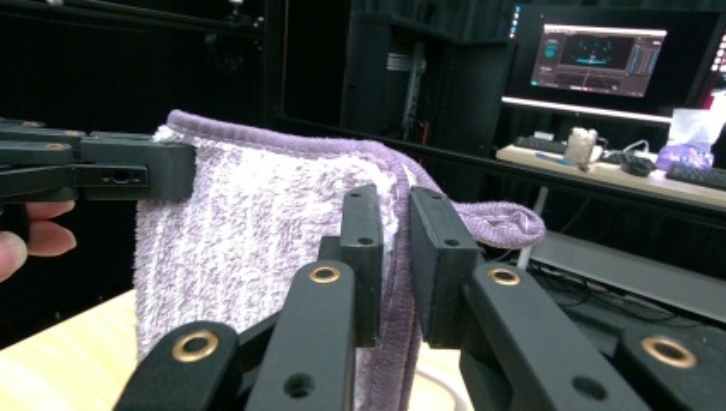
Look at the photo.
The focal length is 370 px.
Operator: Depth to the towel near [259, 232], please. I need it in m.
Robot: 0.133
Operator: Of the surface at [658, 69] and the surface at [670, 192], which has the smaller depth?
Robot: surface at [670, 192]
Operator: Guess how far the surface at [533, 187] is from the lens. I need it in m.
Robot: 1.884
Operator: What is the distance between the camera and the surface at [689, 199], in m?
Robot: 0.942
